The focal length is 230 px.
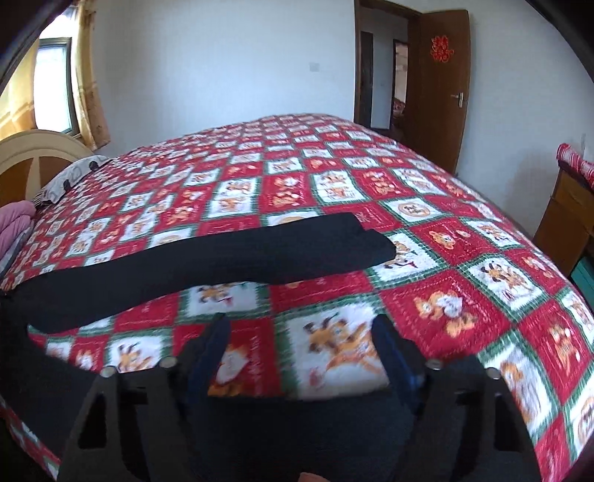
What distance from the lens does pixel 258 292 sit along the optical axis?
0.216m

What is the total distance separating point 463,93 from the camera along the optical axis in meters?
1.260

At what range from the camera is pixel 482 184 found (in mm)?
1516

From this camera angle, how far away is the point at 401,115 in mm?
3200

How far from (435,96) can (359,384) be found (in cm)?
262.8

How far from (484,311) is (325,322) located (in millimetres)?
146

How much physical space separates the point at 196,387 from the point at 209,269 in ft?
0.643

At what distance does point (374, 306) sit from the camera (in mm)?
185

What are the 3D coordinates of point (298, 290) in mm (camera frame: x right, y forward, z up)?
(0, 213, -33)

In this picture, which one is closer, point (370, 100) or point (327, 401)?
point (327, 401)

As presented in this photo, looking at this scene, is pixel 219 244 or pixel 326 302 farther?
pixel 219 244

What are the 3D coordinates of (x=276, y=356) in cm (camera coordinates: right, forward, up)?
(-1.7, 16.0, -7.6)

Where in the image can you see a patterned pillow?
(71,178)

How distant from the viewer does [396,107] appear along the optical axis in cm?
325.0

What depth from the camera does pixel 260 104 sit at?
1809mm

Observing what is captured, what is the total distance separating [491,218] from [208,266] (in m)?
0.479

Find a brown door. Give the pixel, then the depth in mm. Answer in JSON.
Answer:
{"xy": [442, 93], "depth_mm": 1489}

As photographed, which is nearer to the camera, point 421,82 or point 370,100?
point 421,82

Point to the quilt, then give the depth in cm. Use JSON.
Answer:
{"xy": [446, 230], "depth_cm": 26.5}

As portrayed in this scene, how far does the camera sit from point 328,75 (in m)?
1.708

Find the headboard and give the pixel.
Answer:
(33,156)

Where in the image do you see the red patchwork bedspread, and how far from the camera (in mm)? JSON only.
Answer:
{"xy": [427, 230], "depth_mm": 273}
